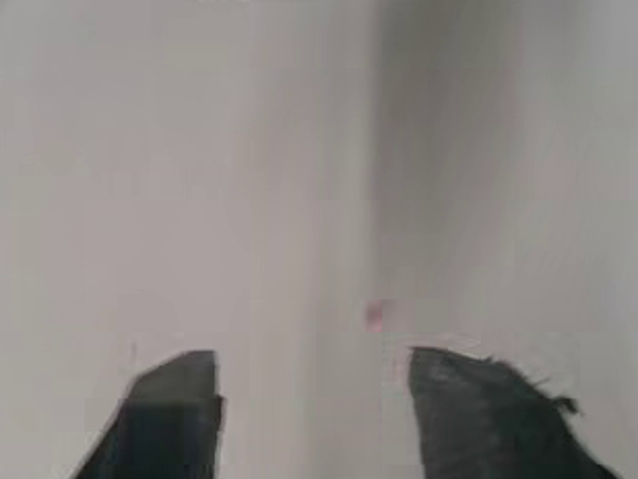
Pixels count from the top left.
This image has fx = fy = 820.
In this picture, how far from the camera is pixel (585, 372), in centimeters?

17.2cm

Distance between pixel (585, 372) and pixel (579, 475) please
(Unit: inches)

4.2in

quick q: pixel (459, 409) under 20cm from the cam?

yes

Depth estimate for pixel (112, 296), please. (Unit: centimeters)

24.5cm

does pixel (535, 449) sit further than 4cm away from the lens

yes

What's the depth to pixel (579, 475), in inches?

2.8in

